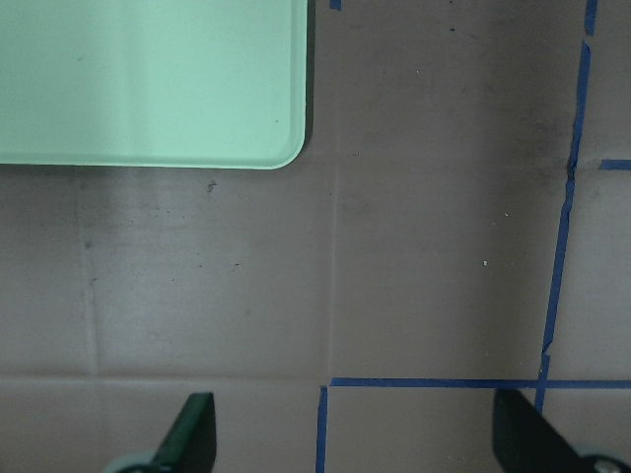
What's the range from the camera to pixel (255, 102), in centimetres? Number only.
43
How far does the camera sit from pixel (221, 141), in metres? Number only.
0.44
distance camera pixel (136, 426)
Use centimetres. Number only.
50
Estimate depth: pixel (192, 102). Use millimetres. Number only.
428
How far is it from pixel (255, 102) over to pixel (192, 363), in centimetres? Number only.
28
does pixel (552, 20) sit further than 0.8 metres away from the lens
No
